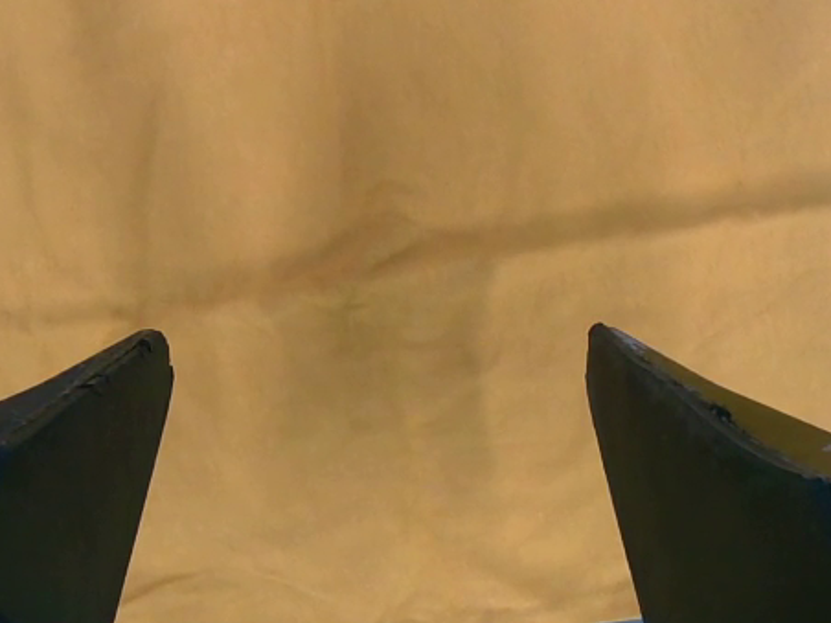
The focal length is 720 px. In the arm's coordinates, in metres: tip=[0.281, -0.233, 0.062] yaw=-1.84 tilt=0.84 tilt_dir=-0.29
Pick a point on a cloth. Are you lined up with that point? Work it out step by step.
Cloth: pixel (366, 105)
Where the gripper would land if lowered vertically: (373, 320)
Offset right in the image ≈ -0.001 m
Offset up in the image ≈ 0.058 m
Image right, in the arm's axes = (cos(yaw), sin(yaw)) = (cos(-1.84), sin(-1.84)) = (-0.266, -0.964)
Image up, in the arm's axes = (-sin(yaw), cos(yaw)) = (0.964, -0.266)
Move = offset right × image right + offset up × image up = -0.001 × (-0.266, -0.964) + 0.058 × (0.964, -0.266) = (0.056, -0.014) m
New position = tip + move = (0.281, -0.233) + (0.056, -0.014) = (0.337, -0.247) m
Length of the move = √(0.056² + (-0.014)²) = 0.058 m
Lined up (within 0.02 m)? 0.058 ≥ 0.02, so no
